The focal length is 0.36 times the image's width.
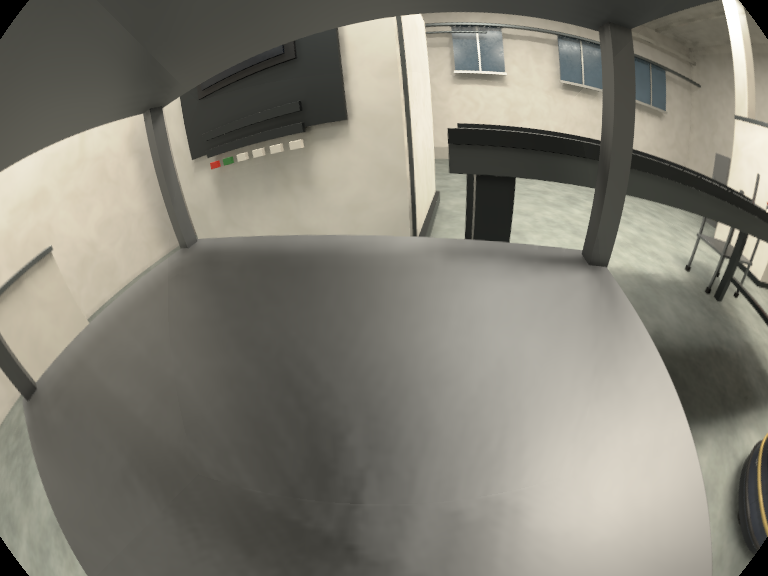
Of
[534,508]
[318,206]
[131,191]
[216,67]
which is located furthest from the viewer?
[131,191]

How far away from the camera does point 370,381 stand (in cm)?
18.5

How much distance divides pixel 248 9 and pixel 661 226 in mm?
4357

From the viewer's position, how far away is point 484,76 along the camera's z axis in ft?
15.09

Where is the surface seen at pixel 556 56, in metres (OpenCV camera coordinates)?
(3.866, -5.188, 3.734)

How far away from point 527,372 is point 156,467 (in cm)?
27.9

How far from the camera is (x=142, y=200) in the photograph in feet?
7.19

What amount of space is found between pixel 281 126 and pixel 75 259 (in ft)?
8.27

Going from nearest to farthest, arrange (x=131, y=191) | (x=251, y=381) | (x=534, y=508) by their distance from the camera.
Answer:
(x=534, y=508)
(x=251, y=381)
(x=131, y=191)

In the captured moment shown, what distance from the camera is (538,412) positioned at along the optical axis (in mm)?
146

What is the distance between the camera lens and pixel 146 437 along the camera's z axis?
0.14 metres

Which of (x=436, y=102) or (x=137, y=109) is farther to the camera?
(x=436, y=102)

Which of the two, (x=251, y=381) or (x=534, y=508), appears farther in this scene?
(x=251, y=381)

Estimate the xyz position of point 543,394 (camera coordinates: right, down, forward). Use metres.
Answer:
(0.108, 0.072, 0.156)

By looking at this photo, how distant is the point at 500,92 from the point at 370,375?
6.87 meters

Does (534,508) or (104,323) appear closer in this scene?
(534,508)

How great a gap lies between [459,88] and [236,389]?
6.85 meters

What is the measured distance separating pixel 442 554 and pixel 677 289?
2515 millimetres

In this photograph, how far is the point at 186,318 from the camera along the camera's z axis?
264mm

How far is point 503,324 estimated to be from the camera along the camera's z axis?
0.716 ft

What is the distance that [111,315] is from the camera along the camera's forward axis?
0.28 metres

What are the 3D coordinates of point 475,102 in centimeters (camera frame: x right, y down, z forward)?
(207.4, -420.5, 502.9)

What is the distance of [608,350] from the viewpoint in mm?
173
